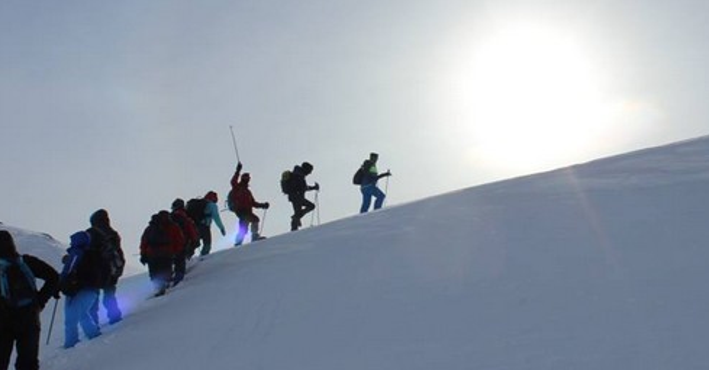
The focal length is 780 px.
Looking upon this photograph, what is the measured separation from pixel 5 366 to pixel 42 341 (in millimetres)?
3577

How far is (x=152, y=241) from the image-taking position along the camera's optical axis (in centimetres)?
1169

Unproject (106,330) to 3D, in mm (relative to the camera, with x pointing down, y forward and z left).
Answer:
(1937, 10566, 3301)

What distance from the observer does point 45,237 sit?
33928mm

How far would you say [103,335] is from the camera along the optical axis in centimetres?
1019

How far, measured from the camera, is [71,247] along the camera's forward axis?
9.75 metres

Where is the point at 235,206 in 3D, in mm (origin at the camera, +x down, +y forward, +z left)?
(453, 16278, 2444)

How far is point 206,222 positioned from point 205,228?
4.5 inches

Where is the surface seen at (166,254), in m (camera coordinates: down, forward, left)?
(1.04, 11.79, 2.80)

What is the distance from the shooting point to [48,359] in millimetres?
9578

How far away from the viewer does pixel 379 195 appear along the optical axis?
19352mm

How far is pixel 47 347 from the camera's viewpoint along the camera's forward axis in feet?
34.6

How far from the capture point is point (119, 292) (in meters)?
14.5

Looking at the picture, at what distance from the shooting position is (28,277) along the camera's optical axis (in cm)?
822
